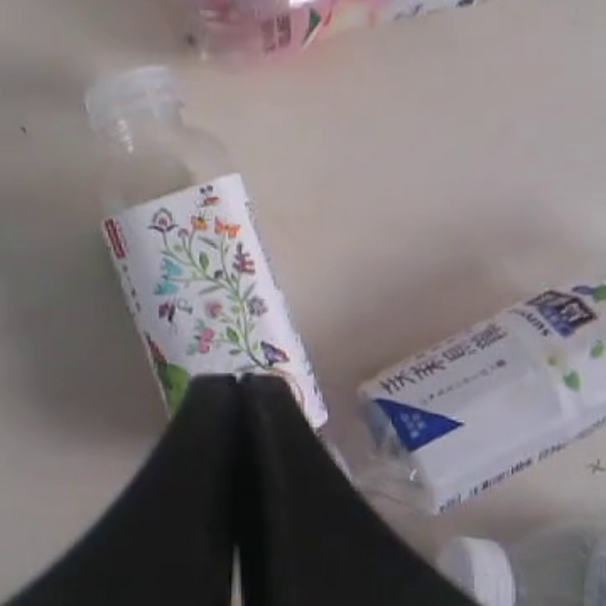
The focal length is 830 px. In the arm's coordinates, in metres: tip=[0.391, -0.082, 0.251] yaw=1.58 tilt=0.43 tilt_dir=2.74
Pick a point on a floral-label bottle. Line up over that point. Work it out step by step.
Floral-label bottle: at (198, 269)
Going straight down, the gripper lands at: (144, 311)
Error right in the picture ≈ 0.021 m
Error up in the picture ≈ 0.017 m
Picture right, in the arm's axes = (cos(yaw), sin(yaw)) = (cos(1.58), sin(1.58)) = (-0.009, 1.000)
Picture up, in the arm's axes = (-sin(yaw), cos(yaw)) = (-1.000, -0.009)
Move = error right × picture right + error up × picture up = 0.021 × (-0.009, 1.000) + 0.017 × (-1.000, -0.009) = (-0.017, 0.021) m
New position = tip + move = (0.391, -0.082) + (-0.017, 0.021) = (0.374, -0.061) m
Length of the move = √((-0.017)² + 0.021²) = 0.027 m
Already lined up (within 0.02 m)? 0.027 ≥ 0.02, so no
